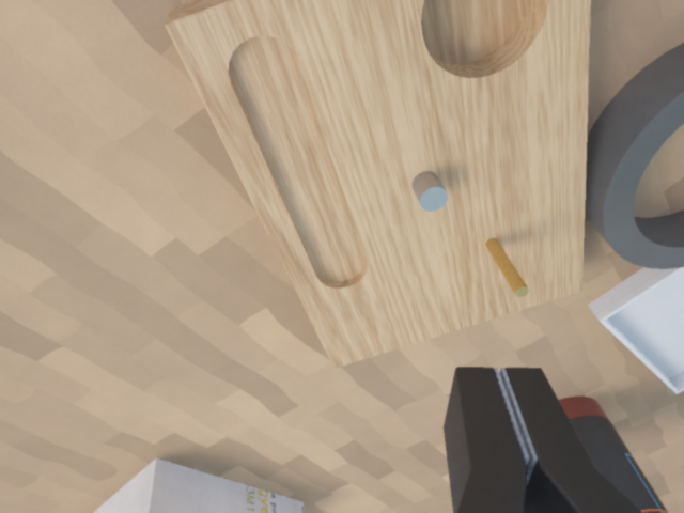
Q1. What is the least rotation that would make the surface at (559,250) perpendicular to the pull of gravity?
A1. 0 degrees

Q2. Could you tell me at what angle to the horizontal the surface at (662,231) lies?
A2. 90 degrees

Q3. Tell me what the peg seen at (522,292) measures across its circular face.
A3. 0.5 cm

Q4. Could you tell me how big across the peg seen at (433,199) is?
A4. 1.1 cm

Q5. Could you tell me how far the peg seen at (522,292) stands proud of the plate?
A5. 3.1 cm

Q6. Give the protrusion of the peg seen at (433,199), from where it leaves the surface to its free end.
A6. 1.2 cm

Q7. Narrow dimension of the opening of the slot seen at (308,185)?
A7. 2.3 cm

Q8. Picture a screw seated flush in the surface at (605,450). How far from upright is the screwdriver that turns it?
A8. 90 degrees

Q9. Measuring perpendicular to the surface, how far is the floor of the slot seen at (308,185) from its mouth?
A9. 0.4 cm

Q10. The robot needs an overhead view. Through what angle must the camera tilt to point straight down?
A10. 40 degrees

